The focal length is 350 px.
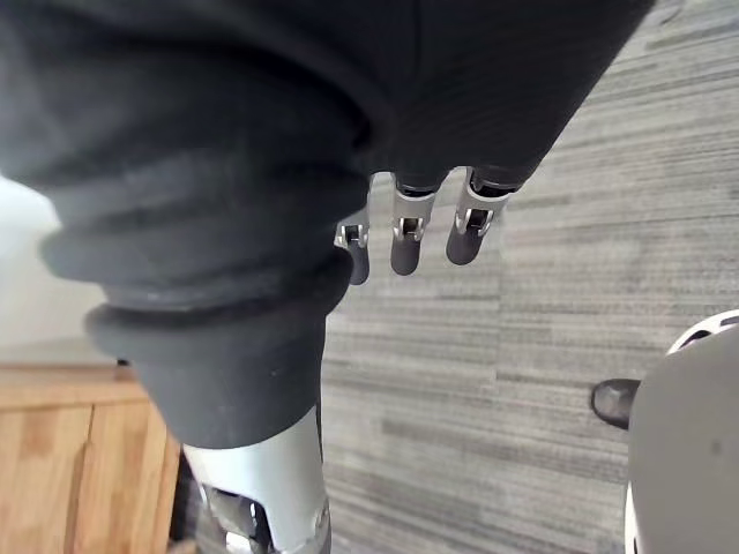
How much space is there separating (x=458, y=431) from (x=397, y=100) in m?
0.613

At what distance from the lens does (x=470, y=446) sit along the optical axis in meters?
0.578

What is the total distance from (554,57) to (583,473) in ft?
1.988

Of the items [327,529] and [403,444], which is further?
[403,444]

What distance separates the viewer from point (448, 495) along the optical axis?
58.6cm

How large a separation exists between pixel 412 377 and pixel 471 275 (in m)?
0.214

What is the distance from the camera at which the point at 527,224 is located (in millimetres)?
573

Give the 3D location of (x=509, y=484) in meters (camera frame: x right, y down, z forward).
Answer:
(0.232, 0.299, 0.544)

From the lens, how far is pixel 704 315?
0.458 m

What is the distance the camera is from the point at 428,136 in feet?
0.253

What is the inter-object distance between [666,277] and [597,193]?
15.3 centimetres

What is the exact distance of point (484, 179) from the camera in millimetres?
119

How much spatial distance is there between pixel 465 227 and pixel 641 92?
584mm

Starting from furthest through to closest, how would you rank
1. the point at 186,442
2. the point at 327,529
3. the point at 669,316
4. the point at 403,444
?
the point at 403,444 > the point at 669,316 > the point at 327,529 > the point at 186,442

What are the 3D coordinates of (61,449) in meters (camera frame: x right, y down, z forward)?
(-0.511, 0.268, 0.588)

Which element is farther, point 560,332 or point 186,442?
point 560,332

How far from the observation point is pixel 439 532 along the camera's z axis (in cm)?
58.6

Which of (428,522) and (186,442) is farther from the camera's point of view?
(428,522)

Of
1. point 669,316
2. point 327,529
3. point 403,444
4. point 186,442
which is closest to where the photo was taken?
point 186,442

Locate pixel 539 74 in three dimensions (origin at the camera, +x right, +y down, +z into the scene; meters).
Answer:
(0.033, -0.040, 0.063)

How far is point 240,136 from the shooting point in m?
0.044

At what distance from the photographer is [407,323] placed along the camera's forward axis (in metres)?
0.656

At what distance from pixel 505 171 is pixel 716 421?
0.151 m
